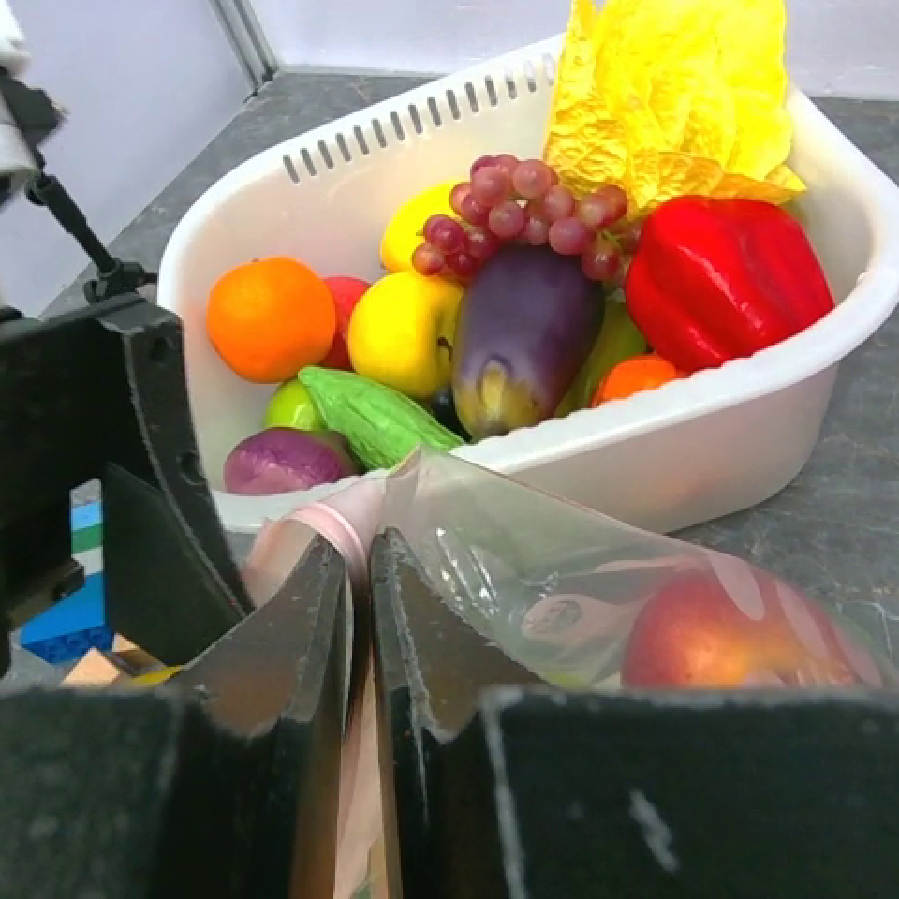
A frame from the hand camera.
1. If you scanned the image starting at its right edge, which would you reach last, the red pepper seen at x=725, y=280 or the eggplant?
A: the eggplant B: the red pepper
A: the eggplant
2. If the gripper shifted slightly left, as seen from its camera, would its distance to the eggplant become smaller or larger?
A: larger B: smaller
A: larger
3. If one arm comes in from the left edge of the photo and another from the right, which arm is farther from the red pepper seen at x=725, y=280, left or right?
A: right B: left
B: left
